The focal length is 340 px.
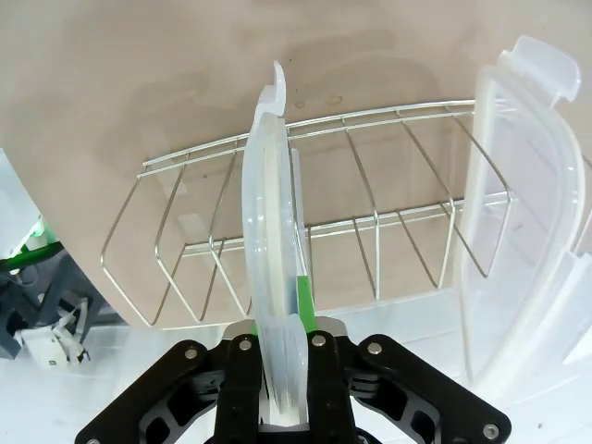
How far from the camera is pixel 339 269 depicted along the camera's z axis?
31.0cm

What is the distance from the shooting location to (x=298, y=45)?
0.184 m

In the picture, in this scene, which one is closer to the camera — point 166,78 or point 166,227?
point 166,78

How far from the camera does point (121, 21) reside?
16.4cm

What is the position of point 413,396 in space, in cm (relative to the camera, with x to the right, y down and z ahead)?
(3.4, 4.8, 8.4)

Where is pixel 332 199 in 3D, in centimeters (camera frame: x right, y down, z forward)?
(2.8, -2.3, 25.9)

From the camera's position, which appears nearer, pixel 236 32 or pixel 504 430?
pixel 504 430

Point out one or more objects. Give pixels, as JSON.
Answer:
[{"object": "wire rack", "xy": [370, 184]}, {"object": "clear plastic lid", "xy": [271, 240]}]

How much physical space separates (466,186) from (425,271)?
101mm

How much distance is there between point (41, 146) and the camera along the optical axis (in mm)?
214

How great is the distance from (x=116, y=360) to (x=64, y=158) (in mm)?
1797

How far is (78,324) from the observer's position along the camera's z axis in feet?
4.747

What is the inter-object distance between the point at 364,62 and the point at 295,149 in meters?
0.075

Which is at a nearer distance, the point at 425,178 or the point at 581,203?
the point at 581,203

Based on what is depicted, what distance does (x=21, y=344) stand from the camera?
4.247 feet

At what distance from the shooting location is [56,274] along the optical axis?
5.012ft

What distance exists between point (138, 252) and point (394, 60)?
266 millimetres

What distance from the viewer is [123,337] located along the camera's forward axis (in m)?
1.705
